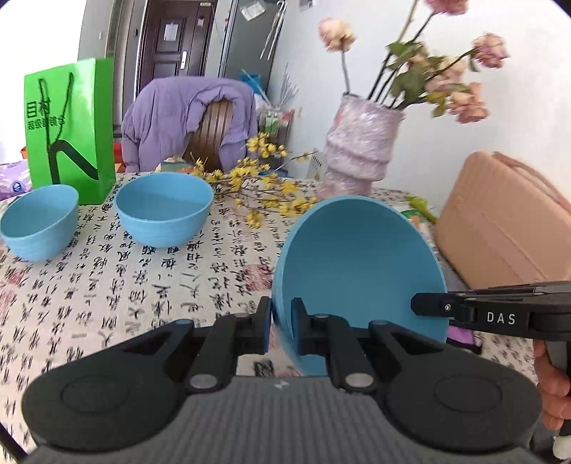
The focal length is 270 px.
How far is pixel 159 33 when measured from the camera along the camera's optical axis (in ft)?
10.047

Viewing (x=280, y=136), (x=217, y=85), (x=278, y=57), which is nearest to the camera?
(x=217, y=85)

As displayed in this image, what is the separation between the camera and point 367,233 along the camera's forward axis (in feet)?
0.682

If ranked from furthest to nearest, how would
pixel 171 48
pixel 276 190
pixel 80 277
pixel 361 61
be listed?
pixel 171 48 → pixel 361 61 → pixel 276 190 → pixel 80 277

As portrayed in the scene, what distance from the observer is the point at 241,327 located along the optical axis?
9.7cm

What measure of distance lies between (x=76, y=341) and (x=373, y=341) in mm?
300

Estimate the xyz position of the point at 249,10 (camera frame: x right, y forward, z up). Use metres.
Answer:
(-0.337, 1.999, 2.352)

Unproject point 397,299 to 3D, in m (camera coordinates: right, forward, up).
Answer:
(0.098, 0.210, -0.052)

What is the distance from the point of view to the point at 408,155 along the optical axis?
81.1 cm

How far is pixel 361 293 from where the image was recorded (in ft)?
0.704

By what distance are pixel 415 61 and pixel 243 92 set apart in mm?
746

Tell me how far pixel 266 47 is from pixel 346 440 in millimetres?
3083

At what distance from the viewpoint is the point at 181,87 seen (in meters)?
0.901

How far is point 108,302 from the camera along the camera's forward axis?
0.877 feet

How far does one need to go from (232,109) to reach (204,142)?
6.91 inches

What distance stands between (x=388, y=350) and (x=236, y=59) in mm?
3042

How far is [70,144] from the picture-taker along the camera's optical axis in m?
0.334

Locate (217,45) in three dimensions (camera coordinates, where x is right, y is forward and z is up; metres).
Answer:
(-1.060, 3.453, 3.152)

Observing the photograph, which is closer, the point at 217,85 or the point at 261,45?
the point at 217,85

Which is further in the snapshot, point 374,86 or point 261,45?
point 261,45

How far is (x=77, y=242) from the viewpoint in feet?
1.072

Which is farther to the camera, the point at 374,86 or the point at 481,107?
the point at 374,86

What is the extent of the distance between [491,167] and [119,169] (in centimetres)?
128.1
